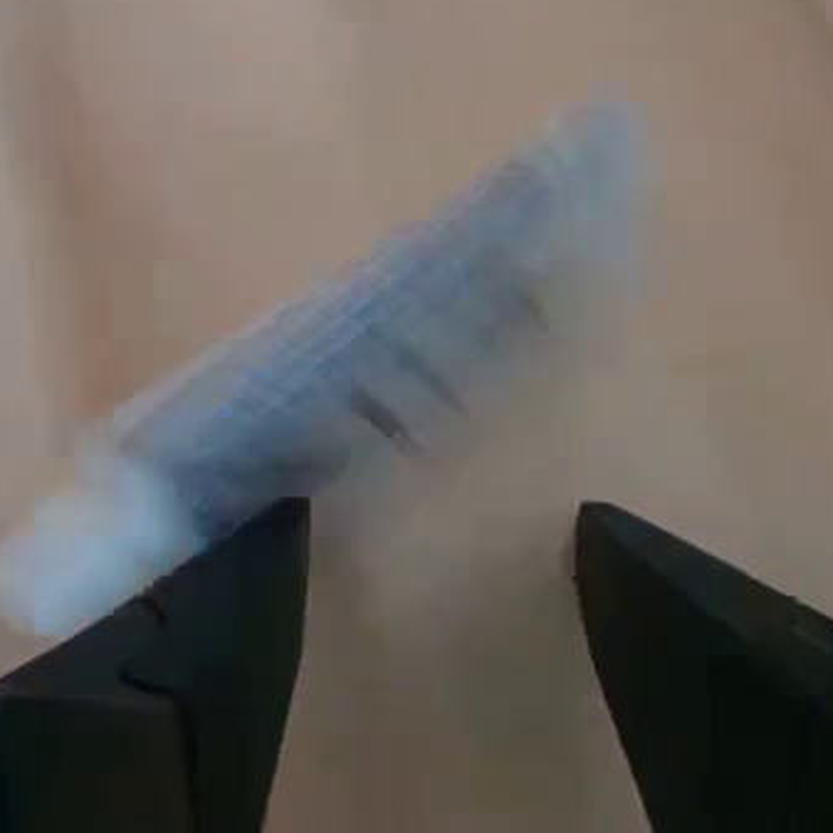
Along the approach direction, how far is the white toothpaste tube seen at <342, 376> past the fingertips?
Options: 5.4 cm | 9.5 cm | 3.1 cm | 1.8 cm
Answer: 1.8 cm
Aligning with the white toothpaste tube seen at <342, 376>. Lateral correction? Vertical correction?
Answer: left 1.7 cm; up 1.6 cm
